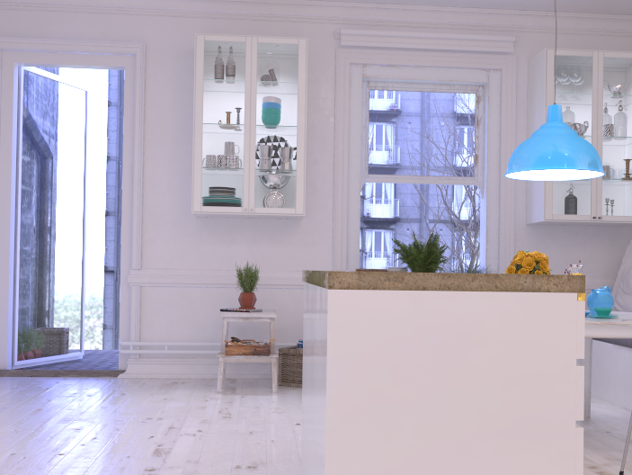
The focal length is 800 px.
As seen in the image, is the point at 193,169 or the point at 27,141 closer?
the point at 193,169

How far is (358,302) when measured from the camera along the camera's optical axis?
6.43ft

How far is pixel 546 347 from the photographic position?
199 cm

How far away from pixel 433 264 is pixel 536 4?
2.25 m

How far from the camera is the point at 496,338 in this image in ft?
6.50

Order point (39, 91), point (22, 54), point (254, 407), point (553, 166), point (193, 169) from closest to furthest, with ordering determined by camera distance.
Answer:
point (553, 166)
point (254, 407)
point (193, 169)
point (22, 54)
point (39, 91)

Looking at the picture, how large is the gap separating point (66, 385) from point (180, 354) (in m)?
0.89

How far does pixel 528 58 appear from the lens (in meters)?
6.42

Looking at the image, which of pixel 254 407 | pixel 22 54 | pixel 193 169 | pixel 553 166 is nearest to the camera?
pixel 553 166

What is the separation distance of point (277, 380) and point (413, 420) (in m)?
4.11

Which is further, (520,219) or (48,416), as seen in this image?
(520,219)

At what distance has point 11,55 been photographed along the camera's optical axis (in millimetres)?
6176

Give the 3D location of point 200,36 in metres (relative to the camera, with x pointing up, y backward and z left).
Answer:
(1.46, -5.84, 0.83)

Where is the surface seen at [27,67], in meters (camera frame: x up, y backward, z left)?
(1.35, -6.42, 2.30)

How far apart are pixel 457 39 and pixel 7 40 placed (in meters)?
3.45

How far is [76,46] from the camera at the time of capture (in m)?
6.15

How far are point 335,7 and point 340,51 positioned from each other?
341 millimetres

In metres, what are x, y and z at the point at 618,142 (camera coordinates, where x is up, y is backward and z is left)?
(0.72, -6.04, -2.30)

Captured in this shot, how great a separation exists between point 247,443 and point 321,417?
1.85 metres

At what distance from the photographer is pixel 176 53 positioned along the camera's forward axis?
20.4 feet

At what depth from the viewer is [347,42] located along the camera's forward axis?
245 inches

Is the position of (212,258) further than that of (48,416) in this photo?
Yes

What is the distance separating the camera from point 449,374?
1968 mm
